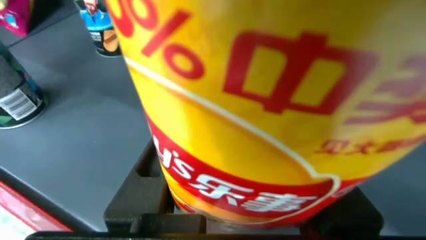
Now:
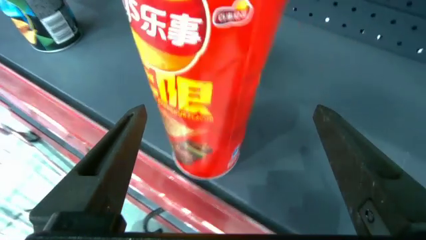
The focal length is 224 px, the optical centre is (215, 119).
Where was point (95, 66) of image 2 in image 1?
[59, 143]
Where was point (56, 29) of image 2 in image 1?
[14, 107]
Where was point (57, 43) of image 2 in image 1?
[16, 119]
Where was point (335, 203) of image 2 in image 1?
out of view
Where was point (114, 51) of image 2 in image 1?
[82, 123]
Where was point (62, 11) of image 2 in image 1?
[23, 87]
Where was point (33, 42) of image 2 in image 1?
out of view
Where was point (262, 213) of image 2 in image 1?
out of view
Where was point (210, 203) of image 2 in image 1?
out of view
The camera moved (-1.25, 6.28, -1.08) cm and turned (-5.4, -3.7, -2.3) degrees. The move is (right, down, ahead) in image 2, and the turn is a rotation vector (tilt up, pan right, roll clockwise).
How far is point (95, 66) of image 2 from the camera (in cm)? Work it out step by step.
In image 1: (59, 143)
Lens distortion: small
Without the rotation = (59, 143) rotated by (5.4, 3.7, 2.3) degrees = (80, 116)
Shift in y = 116 - 66 = 50 px
Pixels from centre = 116 - 119 = -3 px
Depth = (focal length * move down - pixels from centre * move ahead) / shift = (224 * 6.28 - (-3) * (-1.08)) / 50 = (1406.72 - 3.24) / 50 = 1403.48 / 50 = 28.1 cm
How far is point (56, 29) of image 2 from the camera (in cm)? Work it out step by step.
In image 1: (14, 107)
Lens distortion: small
Without the rotation = (14, 107) rotated by (5.4, 3.7, 2.3) degrees = (38, 79)
Shift in y = 79 - 29 = 50 px
Pixels from centre = 79 - 119 = -40 px
Depth = (focal length * move down - pixels from centre * move ahead) / shift = (224 * 6.28 - (-40) * (-1.08)) / 50 = (1406.72 - 43.2) / 50 = 1363.52 / 50 = 27.3 cm
